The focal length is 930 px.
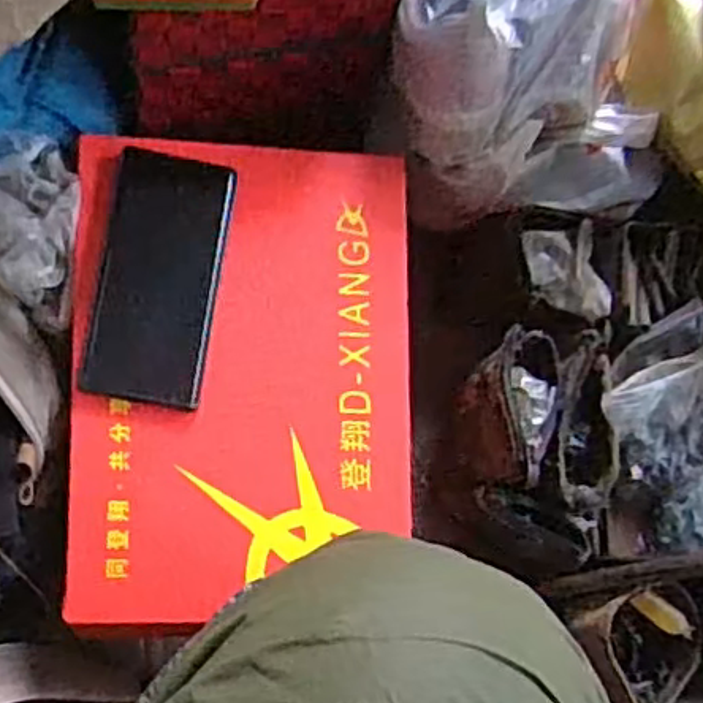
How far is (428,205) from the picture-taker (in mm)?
725

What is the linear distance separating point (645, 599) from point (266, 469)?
0.285 meters

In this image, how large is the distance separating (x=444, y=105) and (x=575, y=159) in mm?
112

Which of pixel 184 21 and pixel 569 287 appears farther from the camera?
pixel 569 287

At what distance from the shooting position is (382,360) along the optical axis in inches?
24.28

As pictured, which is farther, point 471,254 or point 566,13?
point 471,254

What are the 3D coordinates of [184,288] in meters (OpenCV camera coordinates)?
(-0.106, -0.037, 0.595)

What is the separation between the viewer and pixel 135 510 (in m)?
0.562

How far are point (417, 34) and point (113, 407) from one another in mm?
293

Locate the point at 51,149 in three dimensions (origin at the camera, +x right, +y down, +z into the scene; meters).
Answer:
(-0.188, -0.122, 0.598)

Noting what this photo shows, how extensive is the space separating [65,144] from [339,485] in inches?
10.87

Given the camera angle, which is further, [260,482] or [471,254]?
[471,254]

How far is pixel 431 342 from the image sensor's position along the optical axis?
28.27 inches

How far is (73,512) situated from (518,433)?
0.961 feet

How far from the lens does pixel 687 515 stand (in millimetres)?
638

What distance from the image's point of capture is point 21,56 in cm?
56.7

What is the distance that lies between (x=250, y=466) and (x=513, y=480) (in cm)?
18.1

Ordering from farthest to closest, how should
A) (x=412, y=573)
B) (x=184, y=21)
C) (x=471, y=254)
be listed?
1. (x=471, y=254)
2. (x=184, y=21)
3. (x=412, y=573)

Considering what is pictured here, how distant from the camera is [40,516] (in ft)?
1.959

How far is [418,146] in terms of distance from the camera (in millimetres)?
661

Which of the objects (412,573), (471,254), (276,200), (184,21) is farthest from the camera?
(471,254)

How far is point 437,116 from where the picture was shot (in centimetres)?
62.6

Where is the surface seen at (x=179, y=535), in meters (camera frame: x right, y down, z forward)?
(-0.108, 0.116, 0.565)
